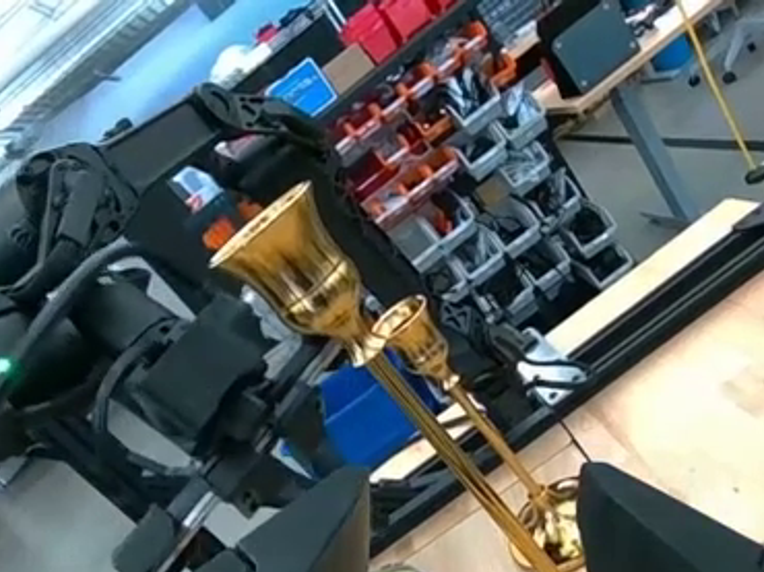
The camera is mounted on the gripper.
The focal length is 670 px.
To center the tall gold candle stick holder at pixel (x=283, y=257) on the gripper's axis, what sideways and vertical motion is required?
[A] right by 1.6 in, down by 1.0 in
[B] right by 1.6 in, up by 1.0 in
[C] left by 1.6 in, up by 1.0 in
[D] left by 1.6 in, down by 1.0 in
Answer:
[C]
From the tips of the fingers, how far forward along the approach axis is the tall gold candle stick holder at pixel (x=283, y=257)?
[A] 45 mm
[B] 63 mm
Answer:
[B]
